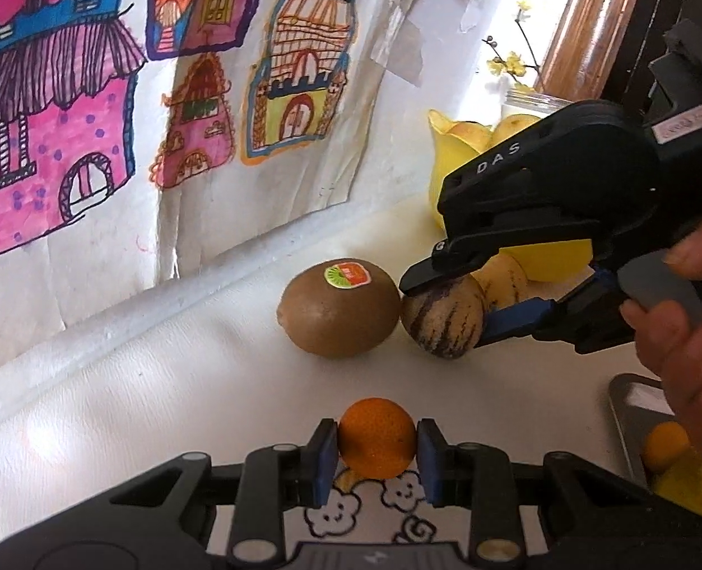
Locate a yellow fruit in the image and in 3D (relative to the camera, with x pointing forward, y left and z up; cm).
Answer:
(697, 487), at (13.8, -17.8, -10.0)

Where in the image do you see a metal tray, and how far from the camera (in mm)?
(635, 406), 242 mm

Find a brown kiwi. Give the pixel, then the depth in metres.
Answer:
(338, 314), 0.198 metres

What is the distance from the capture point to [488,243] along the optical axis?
0.548ft

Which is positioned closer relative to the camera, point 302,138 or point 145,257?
point 145,257

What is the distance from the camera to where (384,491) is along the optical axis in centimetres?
16.0

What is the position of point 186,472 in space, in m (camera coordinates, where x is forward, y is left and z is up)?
(0.081, 0.038, -0.041)

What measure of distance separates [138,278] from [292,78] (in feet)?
0.41

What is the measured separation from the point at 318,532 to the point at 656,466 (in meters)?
0.21

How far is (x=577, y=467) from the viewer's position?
78 millimetres

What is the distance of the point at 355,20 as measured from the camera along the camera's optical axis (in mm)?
212

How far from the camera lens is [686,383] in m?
0.09

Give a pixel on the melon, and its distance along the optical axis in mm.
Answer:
(443, 318), 206 mm

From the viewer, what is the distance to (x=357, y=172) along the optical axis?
0.33 m

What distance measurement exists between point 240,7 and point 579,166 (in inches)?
5.88

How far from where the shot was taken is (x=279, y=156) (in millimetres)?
222

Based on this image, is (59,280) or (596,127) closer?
(596,127)

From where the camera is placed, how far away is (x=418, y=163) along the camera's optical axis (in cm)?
40.9

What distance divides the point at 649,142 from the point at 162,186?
0.18m

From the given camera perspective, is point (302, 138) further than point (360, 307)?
Yes

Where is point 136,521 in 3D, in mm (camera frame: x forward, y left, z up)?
(59, 40, -41)
